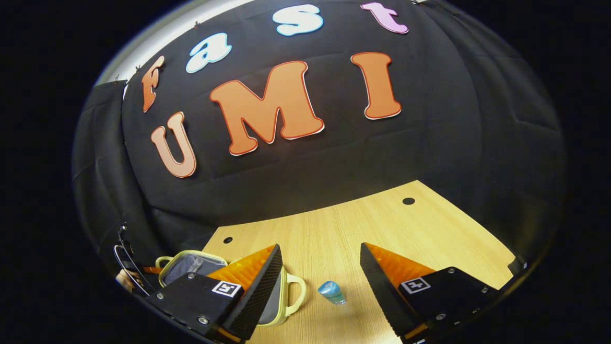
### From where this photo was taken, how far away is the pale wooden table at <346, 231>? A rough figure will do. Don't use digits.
fifty-seven centimetres

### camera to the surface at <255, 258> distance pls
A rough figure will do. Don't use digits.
twelve centimetres

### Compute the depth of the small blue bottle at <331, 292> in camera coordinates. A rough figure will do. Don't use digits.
twenty-four centimetres

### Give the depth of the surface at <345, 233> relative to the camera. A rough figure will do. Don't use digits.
fifty-six centimetres

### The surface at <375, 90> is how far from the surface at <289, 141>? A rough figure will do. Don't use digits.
thirty-eight centimetres

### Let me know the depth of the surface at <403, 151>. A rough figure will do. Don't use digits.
sixty-three centimetres

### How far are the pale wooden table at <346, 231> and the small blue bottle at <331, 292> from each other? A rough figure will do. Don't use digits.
thirty-five centimetres

